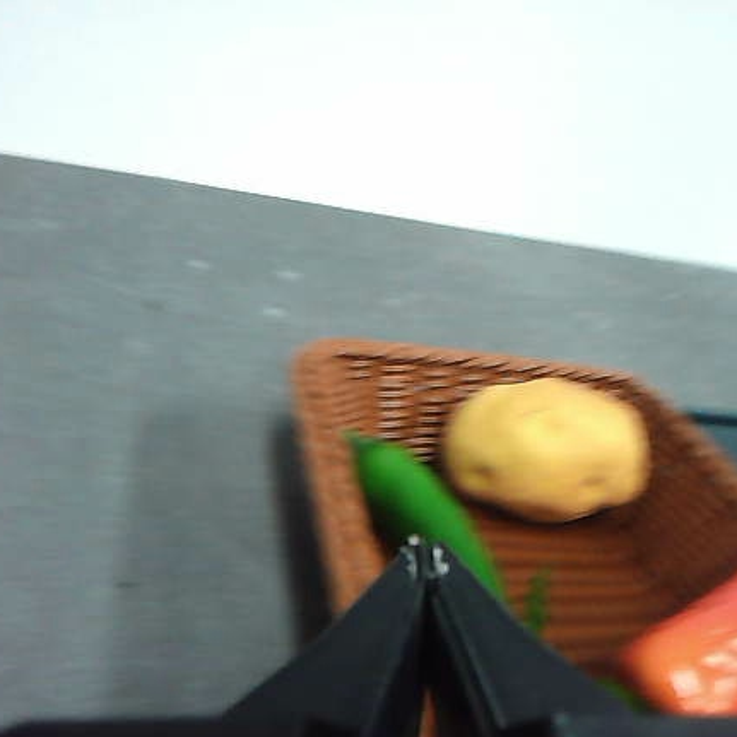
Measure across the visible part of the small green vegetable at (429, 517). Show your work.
Real size ~ 3.4 cm
Edges: (390, 549), (454, 498)
Size in the image = sqrt((454 - 390)**2 + (549 - 498)**2) = 82 px
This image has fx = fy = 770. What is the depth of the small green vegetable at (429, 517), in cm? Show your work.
Depth = focal length * real size / size in the image = 770 * 3.4 / 82 = 31.9 cm
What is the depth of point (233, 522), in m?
0.333
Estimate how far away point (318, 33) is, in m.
0.681
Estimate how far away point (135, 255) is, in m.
0.549
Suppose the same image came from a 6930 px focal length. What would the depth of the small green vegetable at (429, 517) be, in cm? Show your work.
Depth = focal length * real size / size in the image = 6930 * 3.4 / 82 = 287.3 cm
